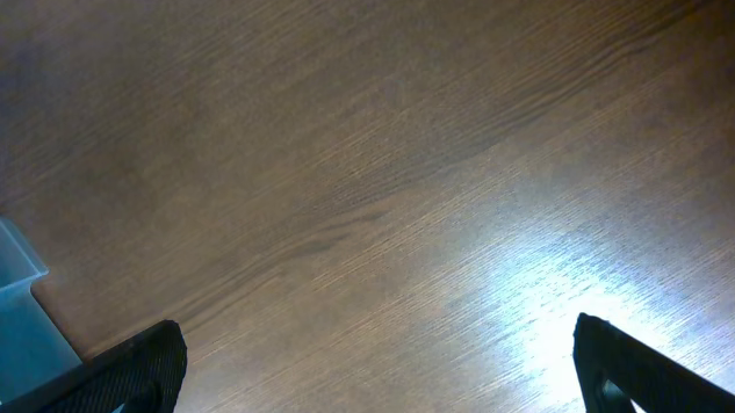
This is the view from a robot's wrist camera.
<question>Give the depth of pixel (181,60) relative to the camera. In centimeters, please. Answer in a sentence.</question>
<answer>The z-distance from the camera to pixel (181,60) is 31 centimeters.</answer>
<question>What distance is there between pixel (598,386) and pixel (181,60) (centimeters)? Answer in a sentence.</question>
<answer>distance from pixel (598,386) to pixel (181,60) is roughly 35 centimeters</answer>
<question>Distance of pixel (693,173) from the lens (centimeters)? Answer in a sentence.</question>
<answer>Pixel (693,173) has a depth from the camera of 33 centimeters.</answer>
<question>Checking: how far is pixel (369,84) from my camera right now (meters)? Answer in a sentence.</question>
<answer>The distance between the lens and pixel (369,84) is 0.32 meters.</answer>
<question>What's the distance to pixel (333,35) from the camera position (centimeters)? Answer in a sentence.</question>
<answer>The camera is separated from pixel (333,35) by 32 centimeters.</answer>
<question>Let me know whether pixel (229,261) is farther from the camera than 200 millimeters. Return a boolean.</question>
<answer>True</answer>
